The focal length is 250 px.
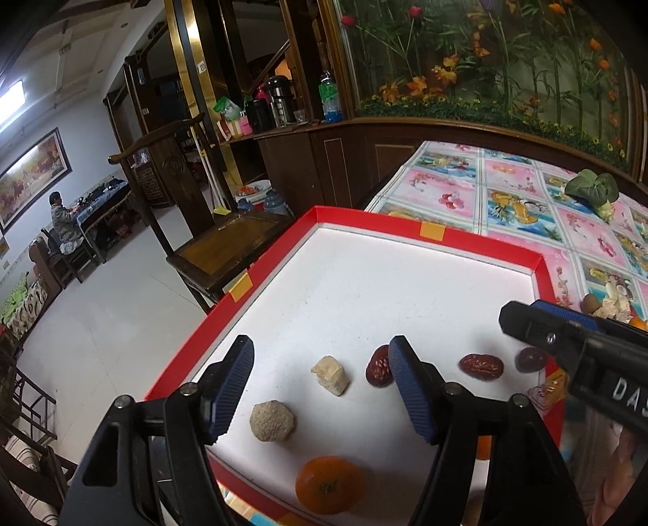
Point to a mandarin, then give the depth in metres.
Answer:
(328, 484), 0.084 metres

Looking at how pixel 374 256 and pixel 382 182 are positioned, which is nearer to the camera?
pixel 374 256

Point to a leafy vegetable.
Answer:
(591,188)

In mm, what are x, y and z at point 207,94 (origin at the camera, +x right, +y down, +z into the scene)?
(-870, -1372, 1403)

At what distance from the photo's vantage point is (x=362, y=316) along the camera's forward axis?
191 millimetres

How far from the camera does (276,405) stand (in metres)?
0.128

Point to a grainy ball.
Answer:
(271, 421)

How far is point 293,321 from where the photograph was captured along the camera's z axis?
19.6 centimetres

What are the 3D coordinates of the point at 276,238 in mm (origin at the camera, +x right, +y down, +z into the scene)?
(-158, -123, 860)

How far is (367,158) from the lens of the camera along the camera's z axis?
4.331 ft

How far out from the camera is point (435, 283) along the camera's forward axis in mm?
203

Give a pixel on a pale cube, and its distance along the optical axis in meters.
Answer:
(330, 374), 0.135 meters

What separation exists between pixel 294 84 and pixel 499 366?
70.65 inches

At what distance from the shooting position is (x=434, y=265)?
219 mm

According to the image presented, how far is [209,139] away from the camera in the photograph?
1697mm

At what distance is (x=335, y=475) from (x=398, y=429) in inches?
2.06

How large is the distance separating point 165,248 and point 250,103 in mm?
1061

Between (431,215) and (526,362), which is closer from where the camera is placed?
(526,362)

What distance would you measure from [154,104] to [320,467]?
3870mm

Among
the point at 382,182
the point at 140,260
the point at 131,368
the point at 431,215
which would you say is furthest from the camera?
the point at 140,260

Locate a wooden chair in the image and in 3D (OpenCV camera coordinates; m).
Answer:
(227, 247), at (-0.339, -0.095, 0.854)

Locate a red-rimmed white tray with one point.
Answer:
(405, 228)

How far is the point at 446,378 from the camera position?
0.460 ft
